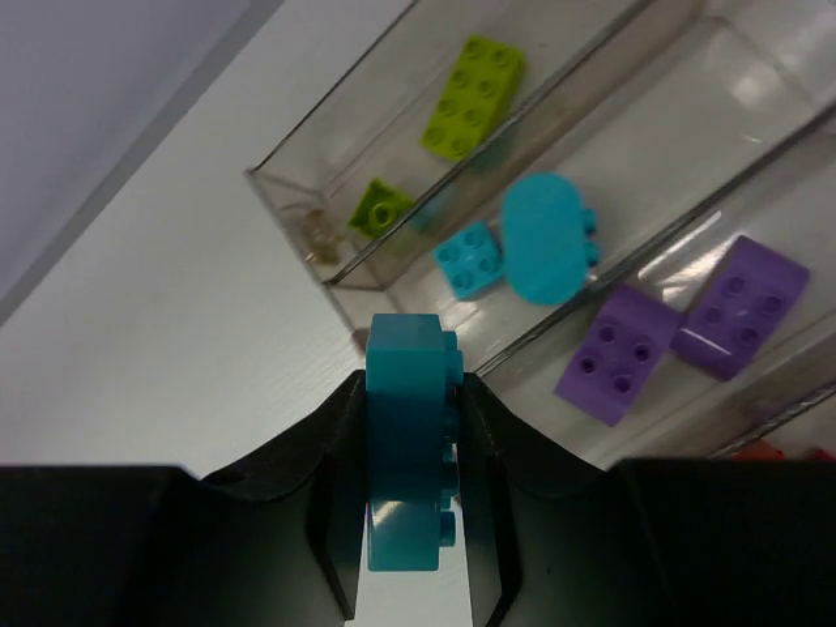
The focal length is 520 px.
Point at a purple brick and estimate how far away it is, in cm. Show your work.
Position in the image: (755, 284)
Edges: (703, 369), (776, 253)
Span in pixels = √((776 - 703)² + (369 - 253)²) = 137 px
Real span ≈ 5.9 cm
Distance from the camera = focal length · real span / span in pixels = 520 · 5.9 / 137 = 22.4 cm
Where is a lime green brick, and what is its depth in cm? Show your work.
Position in the image: (474, 103)
Edges: (449, 158), (502, 43)
Span in pixels = √((502 - 449)² + (158 - 43)²) = 127 px
Real span ≈ 6.3 cm
Distance from the camera = focal length · real span / span in pixels = 520 · 6.3 / 127 = 25.8 cm
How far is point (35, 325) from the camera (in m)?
0.445
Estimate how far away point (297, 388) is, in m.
0.339
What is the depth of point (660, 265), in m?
0.255
